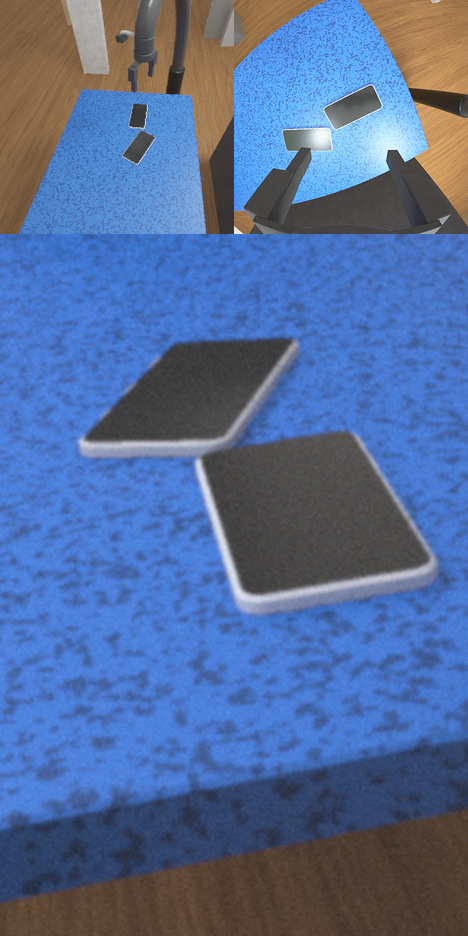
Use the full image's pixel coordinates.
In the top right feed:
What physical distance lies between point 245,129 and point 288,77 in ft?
0.888

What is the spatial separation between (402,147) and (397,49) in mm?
832

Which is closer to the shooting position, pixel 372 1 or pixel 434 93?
pixel 434 93

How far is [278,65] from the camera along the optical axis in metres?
0.342

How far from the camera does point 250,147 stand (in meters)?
0.405

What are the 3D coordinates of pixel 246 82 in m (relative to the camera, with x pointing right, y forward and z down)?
(-0.362, 0.348, -0.121)

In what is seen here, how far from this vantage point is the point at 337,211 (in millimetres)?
631

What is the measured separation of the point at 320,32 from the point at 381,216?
2.505 feet

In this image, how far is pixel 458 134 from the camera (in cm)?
110.1

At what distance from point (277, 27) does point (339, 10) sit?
3.048 feet

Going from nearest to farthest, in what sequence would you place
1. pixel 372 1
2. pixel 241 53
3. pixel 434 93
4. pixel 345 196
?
1. pixel 434 93
2. pixel 345 196
3. pixel 372 1
4. pixel 241 53

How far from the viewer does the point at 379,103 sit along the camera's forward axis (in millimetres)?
366

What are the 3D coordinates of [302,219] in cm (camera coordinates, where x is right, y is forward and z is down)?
(-31.7, 65.2, 67.6)

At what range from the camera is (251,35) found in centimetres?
83.8

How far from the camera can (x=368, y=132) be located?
0.395 metres

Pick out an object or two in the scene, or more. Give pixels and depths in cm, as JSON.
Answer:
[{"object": "phone", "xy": [353, 107], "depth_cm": 36.8}]

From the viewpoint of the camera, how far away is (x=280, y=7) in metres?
0.792
